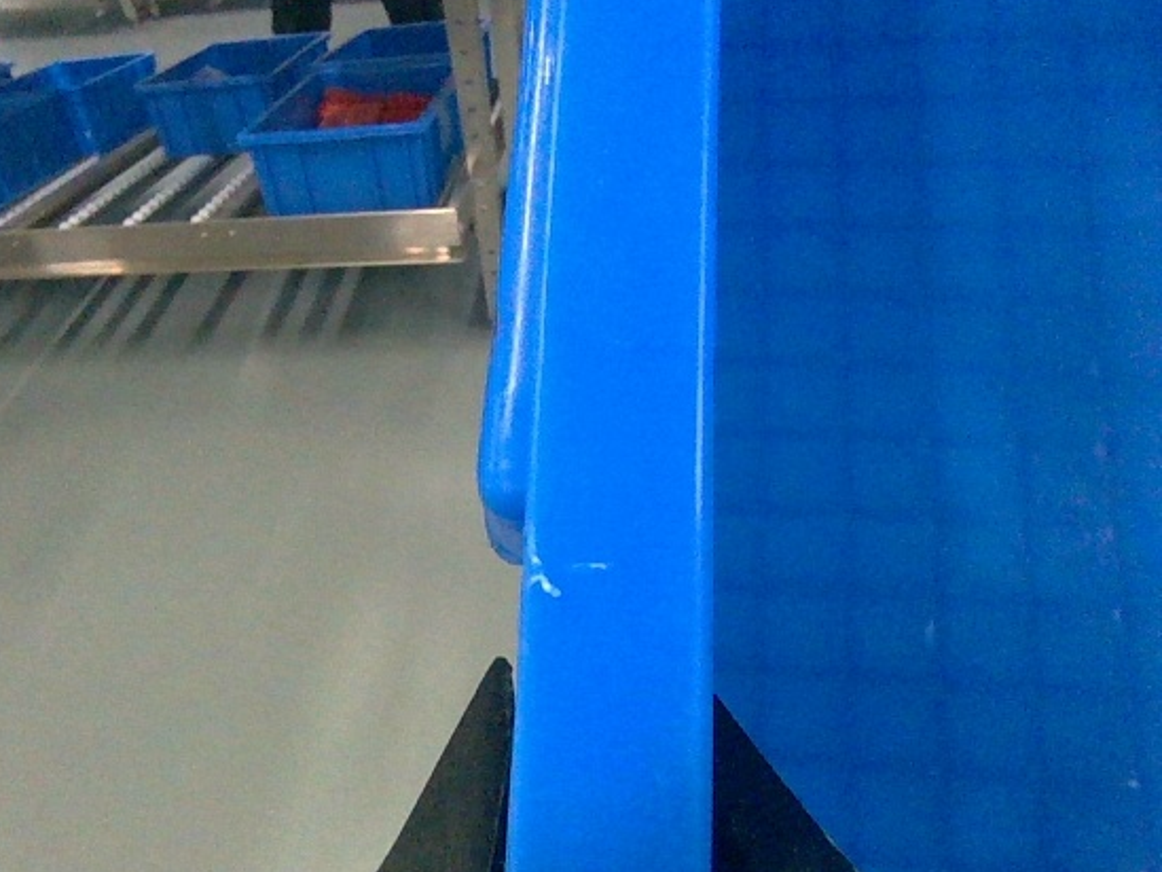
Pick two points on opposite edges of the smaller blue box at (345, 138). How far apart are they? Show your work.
Actual size ~ 39.8 cm
Endpoints: (242, 143), (458, 133)
Apparent size = sqrt((458 - 242)**2 + (143 - 133)**2) = 216 px
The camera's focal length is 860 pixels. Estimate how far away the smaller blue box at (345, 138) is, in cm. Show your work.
Depth = focal length * actual size / apparent size = 860 * 39.8 / 216 = 158.5 cm
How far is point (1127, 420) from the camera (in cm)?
21.8
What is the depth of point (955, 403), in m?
0.227
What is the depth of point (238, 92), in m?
1.960
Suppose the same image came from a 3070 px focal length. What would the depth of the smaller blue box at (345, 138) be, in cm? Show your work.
Depth = focal length * actual size / apparent size = 3070 * 39.8 / 216 = 565.7 cm
